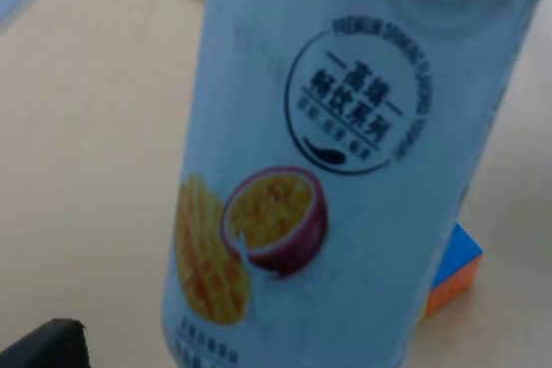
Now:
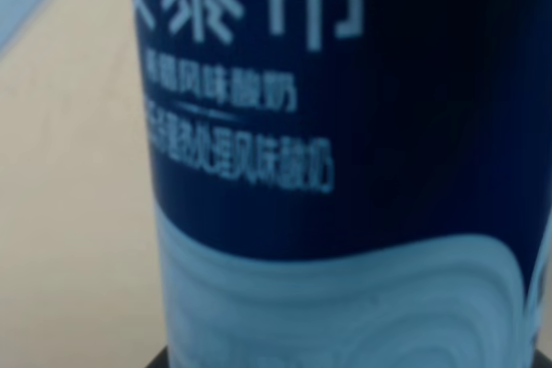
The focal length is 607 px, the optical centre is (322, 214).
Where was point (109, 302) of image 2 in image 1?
[122, 234]
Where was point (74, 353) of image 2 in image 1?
[86, 277]
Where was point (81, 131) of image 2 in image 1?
[108, 72]
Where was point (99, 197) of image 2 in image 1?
[121, 136]
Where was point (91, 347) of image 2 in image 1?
[102, 274]
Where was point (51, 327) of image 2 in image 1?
[66, 252]
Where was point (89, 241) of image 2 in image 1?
[108, 176]
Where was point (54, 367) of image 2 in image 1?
[66, 288]
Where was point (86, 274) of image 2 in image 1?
[103, 206]
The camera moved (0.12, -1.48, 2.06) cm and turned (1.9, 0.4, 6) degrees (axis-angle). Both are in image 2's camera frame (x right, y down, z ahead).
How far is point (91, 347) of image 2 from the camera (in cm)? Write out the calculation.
Match in image 1: (102, 274)
Lens distortion: small
Without the rotation = (102, 274) rotated by (-1.9, -0.4, -6) degrees = (105, 318)
Disparity in y = 318 − 347 = -29 px
Pixels from centre = 318 − 214 = 104 px
Depth = (focal length × move down − pixels from centre × move ahead) ÷ disparity = (607 × (-1.48) − 104 × 2.06) ÷ (-29) = (-898.36 − 214.24) ÷ (-29) = -1112.6 ÷ (-29) = 38.4 cm
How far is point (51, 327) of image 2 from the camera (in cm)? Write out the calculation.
Match in image 1: (66, 252)
Lens distortion: small
Without the rotation = (66, 252) rotated by (-1.9, -0.4, -6) degrees = (67, 299)
Disparity in y = 299 − 327 = -28 px
Pixels from centre = 299 − 214 = 85 px
Depth = (focal length × move down − pixels from centre × move ahead) ÷ disparity = (607 × (-1.48) − 85 × 2.06) ÷ (-28) = (-898.36 − 175.1) ÷ (-28) = -1073.46 ÷ (-28) = 38.3 cm
